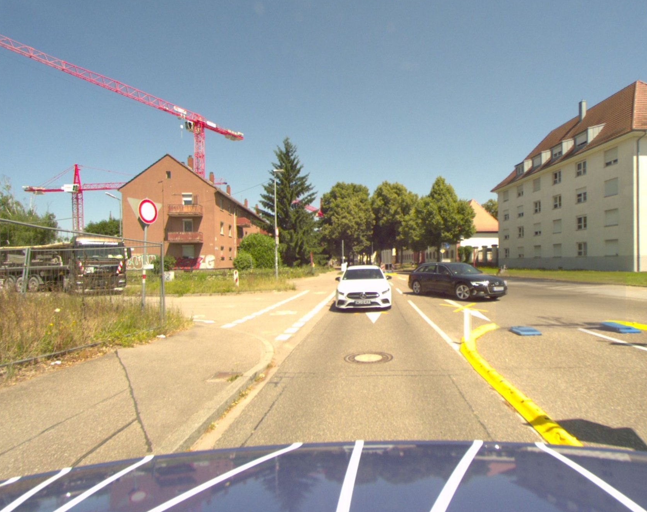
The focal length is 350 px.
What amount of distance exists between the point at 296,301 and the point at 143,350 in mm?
9256

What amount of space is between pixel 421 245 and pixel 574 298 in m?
42.1

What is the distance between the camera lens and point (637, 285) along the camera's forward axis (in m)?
16.8

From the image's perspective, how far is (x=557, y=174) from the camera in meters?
36.8

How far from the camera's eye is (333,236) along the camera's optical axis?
6066 cm

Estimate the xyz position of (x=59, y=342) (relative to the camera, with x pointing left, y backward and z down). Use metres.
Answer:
(3.85, -5.58, 1.28)

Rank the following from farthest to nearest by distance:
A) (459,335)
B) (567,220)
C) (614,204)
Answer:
(567,220) → (614,204) → (459,335)

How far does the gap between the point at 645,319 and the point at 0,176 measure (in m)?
66.9

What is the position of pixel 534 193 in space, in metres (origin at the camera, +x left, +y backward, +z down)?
(-25.97, -40.72, -7.67)

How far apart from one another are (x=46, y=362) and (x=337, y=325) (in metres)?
5.81

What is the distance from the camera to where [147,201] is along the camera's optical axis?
38574 millimetres

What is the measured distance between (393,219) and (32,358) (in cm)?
6291

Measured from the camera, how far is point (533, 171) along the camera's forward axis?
39.4 m

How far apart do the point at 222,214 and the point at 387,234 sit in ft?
117

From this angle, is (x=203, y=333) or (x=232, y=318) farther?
(x=232, y=318)

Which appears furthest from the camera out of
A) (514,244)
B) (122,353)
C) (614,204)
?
(514,244)

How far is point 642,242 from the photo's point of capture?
2606 cm

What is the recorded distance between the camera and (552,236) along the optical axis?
37.2m

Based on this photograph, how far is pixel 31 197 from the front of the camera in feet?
172

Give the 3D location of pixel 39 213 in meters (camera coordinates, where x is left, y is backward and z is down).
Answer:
(36.29, -49.64, -5.40)

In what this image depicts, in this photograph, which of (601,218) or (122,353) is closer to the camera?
(122,353)

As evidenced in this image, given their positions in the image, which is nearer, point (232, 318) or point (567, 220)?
point (232, 318)

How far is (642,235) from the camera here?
26.1 m
